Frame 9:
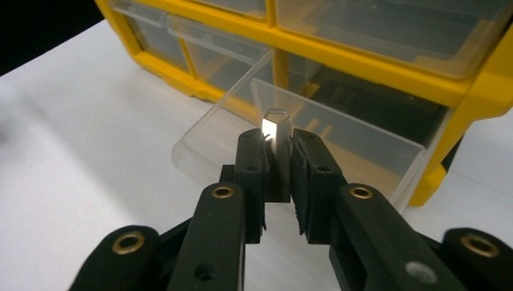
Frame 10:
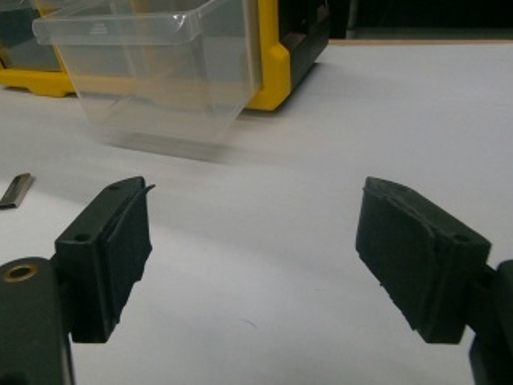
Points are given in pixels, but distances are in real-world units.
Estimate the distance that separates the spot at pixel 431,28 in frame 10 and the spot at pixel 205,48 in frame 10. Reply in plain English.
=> About 1632 mm.
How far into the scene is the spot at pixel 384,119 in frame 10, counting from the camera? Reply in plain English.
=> It's 285 mm away.
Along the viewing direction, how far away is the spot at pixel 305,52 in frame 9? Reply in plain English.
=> The spot at pixel 305,52 in frame 9 sits about 170 mm away.
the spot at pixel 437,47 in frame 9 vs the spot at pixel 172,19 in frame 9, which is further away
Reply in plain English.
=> I think the spot at pixel 172,19 in frame 9.
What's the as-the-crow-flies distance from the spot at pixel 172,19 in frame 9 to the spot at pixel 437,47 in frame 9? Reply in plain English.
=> They're about 210 mm apart.
